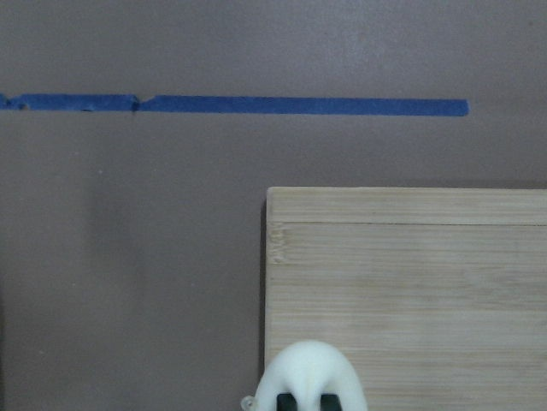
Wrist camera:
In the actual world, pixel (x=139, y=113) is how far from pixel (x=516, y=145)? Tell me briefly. Approximately 22.4 centimetres.
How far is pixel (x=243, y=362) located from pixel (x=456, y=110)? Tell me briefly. About 19.4 centimetres.
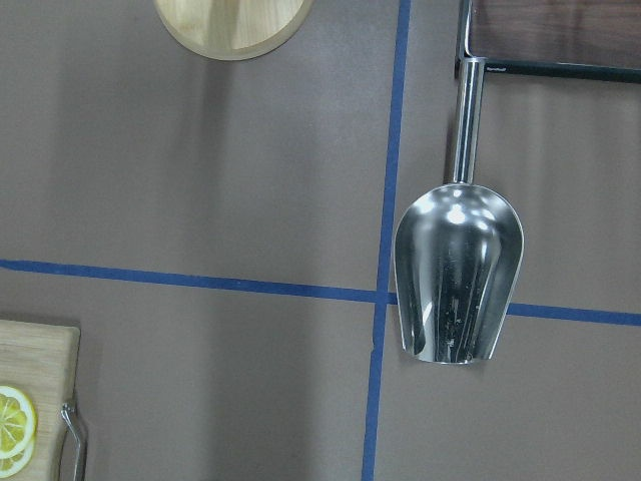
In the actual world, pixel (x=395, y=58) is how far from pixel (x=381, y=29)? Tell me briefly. Approximately 3.0 centimetres.
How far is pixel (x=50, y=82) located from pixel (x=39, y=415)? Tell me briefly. About 29.8 centimetres.
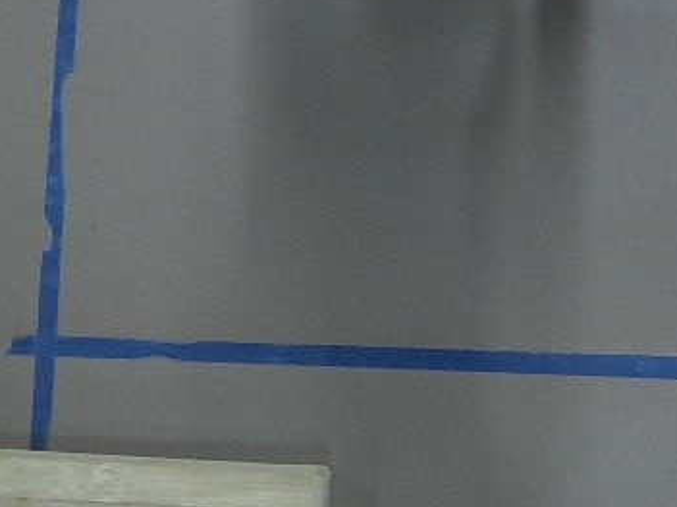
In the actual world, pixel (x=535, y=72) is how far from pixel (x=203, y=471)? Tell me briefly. Approximately 23.5 centimetres.
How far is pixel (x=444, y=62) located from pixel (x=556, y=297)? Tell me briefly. About 12.1 centimetres.
